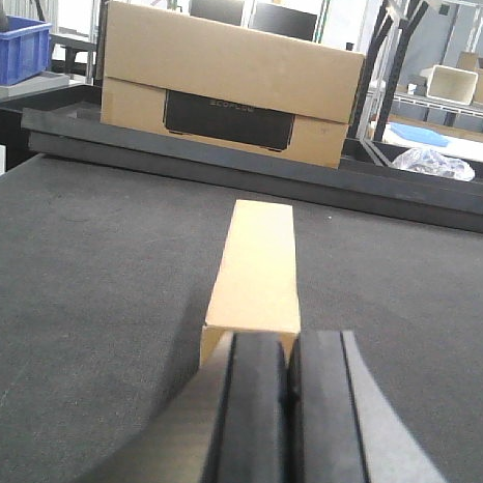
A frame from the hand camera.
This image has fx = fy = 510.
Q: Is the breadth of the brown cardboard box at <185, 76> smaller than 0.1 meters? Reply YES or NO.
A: NO
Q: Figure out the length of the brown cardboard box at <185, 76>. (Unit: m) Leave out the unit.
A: 0.461
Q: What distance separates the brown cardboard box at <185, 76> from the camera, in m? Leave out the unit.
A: 0.952
